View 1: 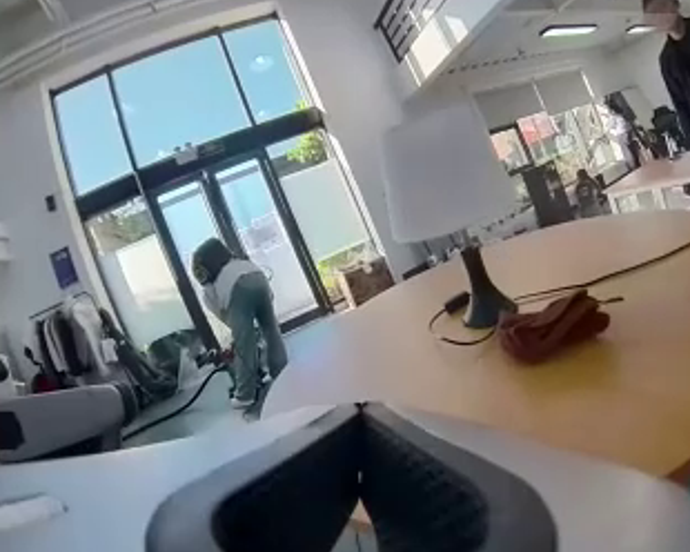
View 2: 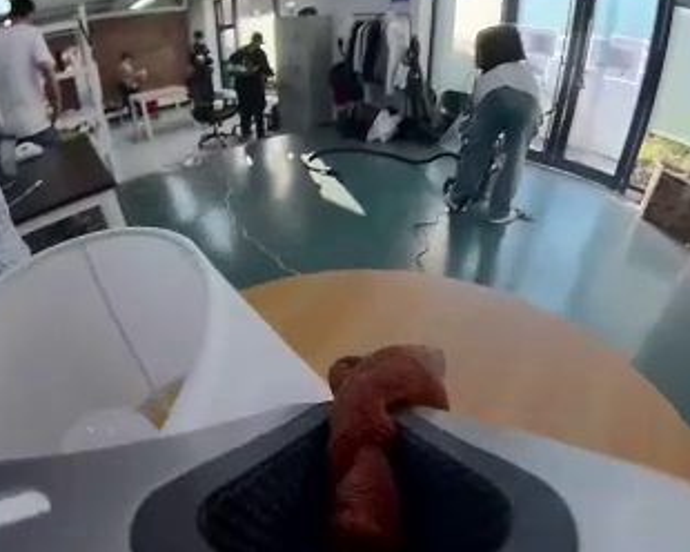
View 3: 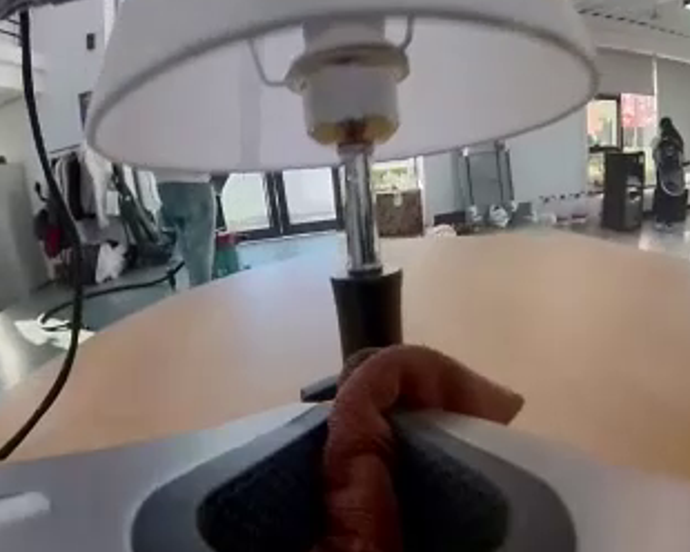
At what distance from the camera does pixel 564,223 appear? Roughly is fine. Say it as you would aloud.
Three hundred forty-one centimetres.
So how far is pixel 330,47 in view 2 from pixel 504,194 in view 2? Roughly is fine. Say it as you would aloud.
Three hundred fifty-four centimetres.
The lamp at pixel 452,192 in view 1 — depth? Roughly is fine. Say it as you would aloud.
Forty-two centimetres.
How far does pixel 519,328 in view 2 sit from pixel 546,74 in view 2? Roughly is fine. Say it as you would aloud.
Three hundred fifty-nine centimetres.
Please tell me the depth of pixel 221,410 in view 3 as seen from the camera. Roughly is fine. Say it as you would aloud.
Twenty-seven centimetres.
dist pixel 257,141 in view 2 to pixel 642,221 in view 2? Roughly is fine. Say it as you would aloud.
Four hundred thirty-seven centimetres.
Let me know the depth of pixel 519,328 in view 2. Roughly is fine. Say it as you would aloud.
Fifty-nine centimetres.
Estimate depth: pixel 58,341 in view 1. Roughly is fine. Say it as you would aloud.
Three hundred eighteen centimetres.
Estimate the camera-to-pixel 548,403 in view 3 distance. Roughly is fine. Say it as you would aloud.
Twenty-two centimetres.
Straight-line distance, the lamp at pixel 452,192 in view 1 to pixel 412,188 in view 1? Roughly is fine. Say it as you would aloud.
Six centimetres.
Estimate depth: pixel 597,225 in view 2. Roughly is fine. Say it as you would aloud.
Two hundred thirty-one centimetres.
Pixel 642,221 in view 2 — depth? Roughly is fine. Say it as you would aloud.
Two hundred thirty-four centimetres.
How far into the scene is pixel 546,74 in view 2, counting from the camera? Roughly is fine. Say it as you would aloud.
Two hundred eighty centimetres.
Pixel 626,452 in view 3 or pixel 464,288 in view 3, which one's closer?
Pixel 626,452 in view 3.
